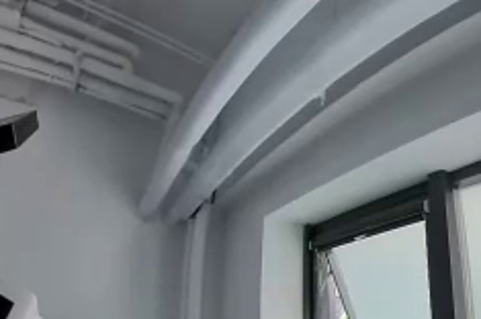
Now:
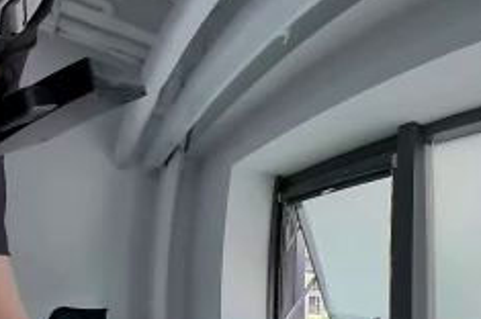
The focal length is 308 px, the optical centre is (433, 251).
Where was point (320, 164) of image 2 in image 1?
[350, 212]
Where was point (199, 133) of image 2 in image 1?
[228, 187]
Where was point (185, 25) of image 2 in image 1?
[224, 88]
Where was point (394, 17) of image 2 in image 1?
[420, 77]
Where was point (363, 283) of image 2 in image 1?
out of view
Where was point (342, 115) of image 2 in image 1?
[377, 168]
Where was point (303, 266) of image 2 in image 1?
[336, 310]
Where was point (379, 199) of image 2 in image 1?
[412, 243]
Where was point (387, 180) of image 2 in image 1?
[420, 225]
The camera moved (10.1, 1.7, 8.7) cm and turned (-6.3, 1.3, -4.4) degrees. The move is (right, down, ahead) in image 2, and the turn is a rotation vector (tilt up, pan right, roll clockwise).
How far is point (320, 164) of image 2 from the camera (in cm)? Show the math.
Match in image 1: (350, 212)
Lens distortion: too large to triangulate
Depth by eye ≈ 135.8 cm
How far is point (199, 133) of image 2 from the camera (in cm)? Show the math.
Match in image 1: (228, 187)
Lens distortion: too large to triangulate
Depth by eye ≈ 141.5 cm
